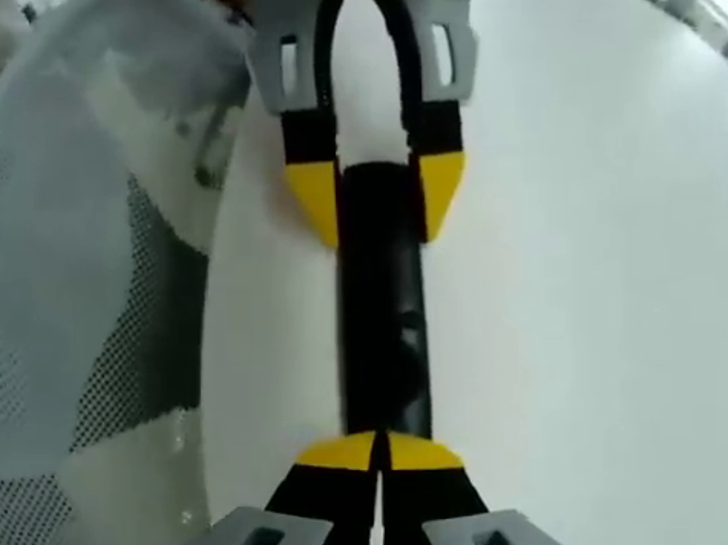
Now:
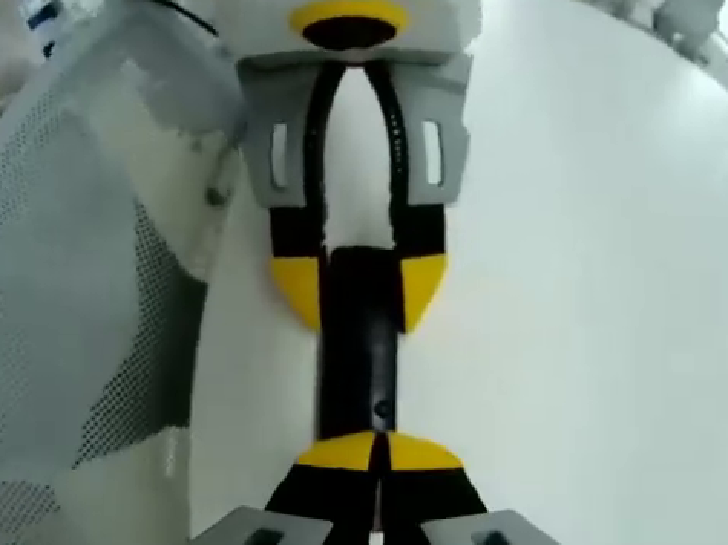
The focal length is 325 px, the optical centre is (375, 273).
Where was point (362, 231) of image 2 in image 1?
[373, 153]
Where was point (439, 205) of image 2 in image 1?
[453, 102]
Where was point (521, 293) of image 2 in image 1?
[536, 209]
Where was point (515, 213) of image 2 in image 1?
[521, 138]
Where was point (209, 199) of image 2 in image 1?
[198, 179]
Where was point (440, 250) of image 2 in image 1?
[457, 148]
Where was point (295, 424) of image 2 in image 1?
[314, 355]
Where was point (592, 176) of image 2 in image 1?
[589, 110]
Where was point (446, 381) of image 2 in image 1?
[473, 297]
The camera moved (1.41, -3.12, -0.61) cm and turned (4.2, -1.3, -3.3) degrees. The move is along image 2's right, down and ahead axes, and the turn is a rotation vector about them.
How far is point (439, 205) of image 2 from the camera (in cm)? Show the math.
Same point in image 1: (453, 102)
Lens distortion: too large to triangulate
Depth by eye: about 13.0 cm
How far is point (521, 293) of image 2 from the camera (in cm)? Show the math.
Same point in image 1: (536, 209)
Lens distortion: too large to triangulate
Depth by eye: about 17.9 cm
